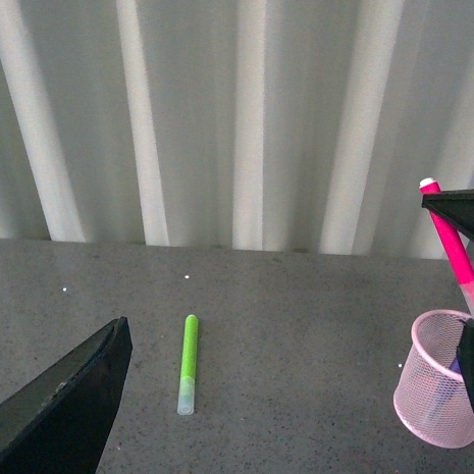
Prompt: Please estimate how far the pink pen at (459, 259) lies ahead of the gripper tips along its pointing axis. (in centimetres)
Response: 20.3 centimetres

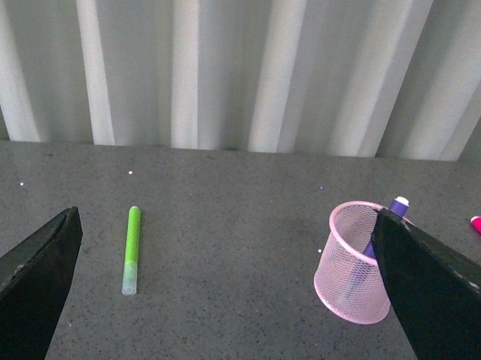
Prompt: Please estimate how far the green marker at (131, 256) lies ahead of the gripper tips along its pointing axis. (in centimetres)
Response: 23.6 centimetres

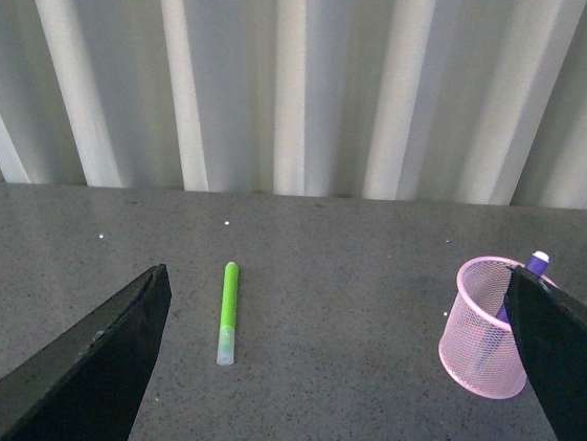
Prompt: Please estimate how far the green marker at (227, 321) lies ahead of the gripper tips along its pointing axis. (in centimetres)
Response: 23.4 centimetres

